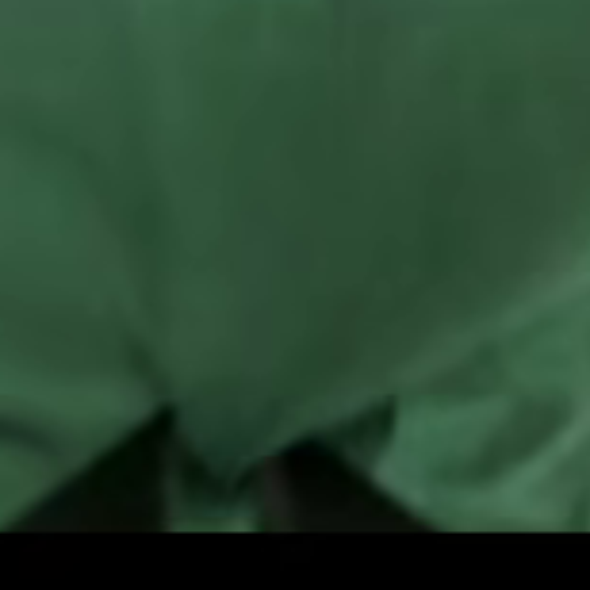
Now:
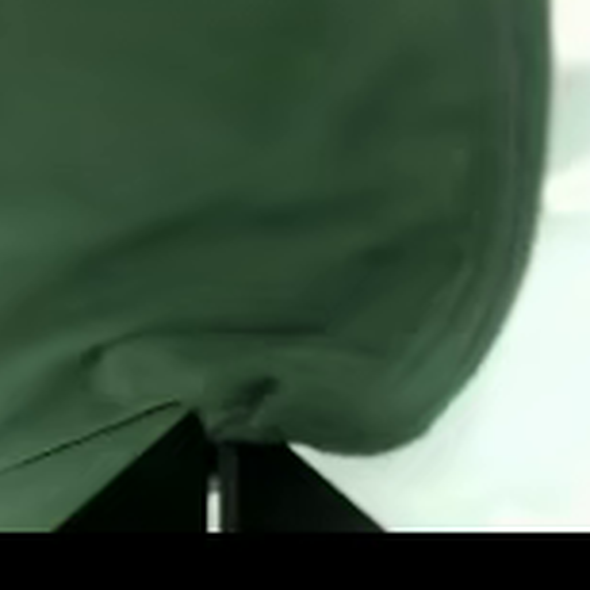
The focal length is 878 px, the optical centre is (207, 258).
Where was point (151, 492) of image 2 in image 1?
on the gripper
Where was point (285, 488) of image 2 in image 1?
on the gripper
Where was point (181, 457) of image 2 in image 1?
on the gripper
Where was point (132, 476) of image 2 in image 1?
on the gripper
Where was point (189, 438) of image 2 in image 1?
on the gripper
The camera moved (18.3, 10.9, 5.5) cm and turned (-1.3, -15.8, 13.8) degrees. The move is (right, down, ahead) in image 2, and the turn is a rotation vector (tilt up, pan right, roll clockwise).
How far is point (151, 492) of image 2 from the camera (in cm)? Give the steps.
Same point in image 1: it moves with the camera, so can't triangulate
Estimated depth ≈ 14.5 cm
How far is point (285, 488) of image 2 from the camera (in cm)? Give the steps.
Same point in image 1: it moves with the camera, so can't triangulate
Estimated depth ≈ 14.6 cm
